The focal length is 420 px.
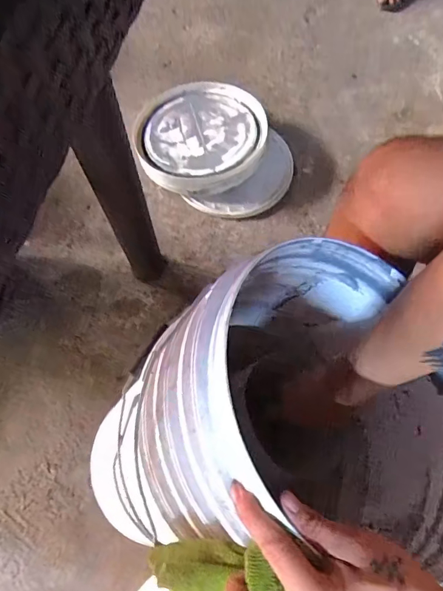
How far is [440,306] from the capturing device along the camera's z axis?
0.331 meters

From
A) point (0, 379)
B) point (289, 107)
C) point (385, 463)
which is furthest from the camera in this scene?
point (289, 107)

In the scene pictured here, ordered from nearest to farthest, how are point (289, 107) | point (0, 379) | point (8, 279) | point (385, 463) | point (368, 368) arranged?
1. point (368, 368)
2. point (385, 463)
3. point (0, 379)
4. point (8, 279)
5. point (289, 107)

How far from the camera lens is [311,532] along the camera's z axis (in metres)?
0.263

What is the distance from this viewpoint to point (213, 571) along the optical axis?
287 mm

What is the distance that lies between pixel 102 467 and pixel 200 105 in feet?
2.969

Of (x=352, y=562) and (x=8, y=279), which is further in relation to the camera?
(x=8, y=279)

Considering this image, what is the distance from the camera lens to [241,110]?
1.075 metres

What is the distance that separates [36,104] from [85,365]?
1.665ft

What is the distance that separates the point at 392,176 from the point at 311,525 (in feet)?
1.000

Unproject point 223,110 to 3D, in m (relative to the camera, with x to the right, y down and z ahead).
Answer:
(0.004, -0.475, 1.084)

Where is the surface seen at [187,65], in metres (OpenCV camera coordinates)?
(-0.103, -0.702, 1.290)

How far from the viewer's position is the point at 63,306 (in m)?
0.915

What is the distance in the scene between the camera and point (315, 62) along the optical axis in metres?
1.345

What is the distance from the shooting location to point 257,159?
955mm

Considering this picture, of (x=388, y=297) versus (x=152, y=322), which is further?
(x=152, y=322)

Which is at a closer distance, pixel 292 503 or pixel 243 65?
pixel 292 503

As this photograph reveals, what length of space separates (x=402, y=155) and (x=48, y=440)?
0.755m

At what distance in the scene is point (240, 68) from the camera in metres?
1.294

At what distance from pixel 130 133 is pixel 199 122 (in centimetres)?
17.9

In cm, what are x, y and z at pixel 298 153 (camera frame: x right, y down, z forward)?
(20.2, -36.9, 110.3)

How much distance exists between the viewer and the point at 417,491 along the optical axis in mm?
423

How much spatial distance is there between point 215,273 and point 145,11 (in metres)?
0.965
